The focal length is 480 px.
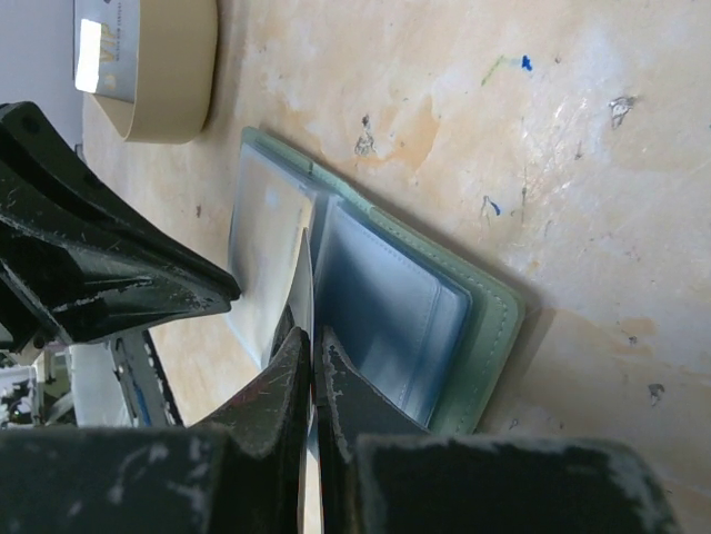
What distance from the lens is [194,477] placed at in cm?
3.1

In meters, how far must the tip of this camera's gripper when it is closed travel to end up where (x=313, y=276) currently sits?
0.031

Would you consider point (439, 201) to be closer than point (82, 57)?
Yes

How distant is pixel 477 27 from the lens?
12.5 centimetres

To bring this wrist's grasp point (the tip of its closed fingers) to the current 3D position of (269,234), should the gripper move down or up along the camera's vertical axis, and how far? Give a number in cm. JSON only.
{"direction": "up", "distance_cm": 3.5}

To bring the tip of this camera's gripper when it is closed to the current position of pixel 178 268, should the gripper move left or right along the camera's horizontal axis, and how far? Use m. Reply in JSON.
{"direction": "left", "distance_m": 0.065}

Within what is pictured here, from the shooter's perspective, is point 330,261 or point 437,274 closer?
point 437,274

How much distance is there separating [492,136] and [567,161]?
22mm

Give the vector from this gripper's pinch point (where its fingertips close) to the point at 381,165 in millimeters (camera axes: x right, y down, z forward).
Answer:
(21, -55, 10)

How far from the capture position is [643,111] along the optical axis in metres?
0.095

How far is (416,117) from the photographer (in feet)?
0.473

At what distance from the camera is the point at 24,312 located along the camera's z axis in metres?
0.211

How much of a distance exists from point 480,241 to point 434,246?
14 millimetres

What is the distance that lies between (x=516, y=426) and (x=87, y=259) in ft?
0.596

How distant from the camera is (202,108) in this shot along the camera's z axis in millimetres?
264

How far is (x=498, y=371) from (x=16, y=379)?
4417mm

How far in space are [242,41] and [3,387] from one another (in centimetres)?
431.7

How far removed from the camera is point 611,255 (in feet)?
0.334

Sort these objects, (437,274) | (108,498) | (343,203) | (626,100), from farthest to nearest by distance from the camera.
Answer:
(343,203), (437,274), (626,100), (108,498)

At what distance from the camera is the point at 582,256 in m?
0.107

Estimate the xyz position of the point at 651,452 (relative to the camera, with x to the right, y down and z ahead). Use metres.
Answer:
(0.059, 0.037, 0.098)

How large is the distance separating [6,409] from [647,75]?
426.9cm

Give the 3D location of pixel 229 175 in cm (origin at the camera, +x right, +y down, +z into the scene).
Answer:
(-6.9, -5.0, 25.9)

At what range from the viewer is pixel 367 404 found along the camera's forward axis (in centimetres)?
8.7

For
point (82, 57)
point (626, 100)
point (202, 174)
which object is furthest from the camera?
point (82, 57)

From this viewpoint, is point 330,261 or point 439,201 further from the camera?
point 330,261

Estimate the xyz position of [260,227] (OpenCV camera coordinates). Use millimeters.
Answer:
(-41, -17, 203)
